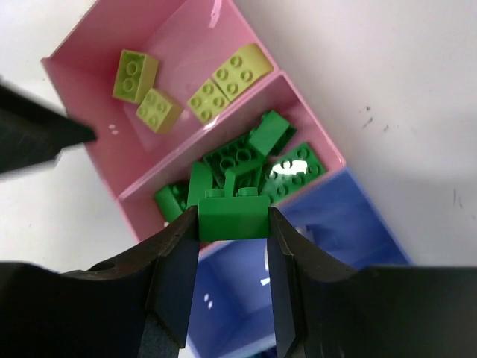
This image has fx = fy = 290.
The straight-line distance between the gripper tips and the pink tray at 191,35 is 212 mm.
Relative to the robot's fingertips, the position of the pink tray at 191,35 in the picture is higher.
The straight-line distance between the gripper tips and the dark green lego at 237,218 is 19 mm.
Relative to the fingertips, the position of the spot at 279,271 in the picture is lower.
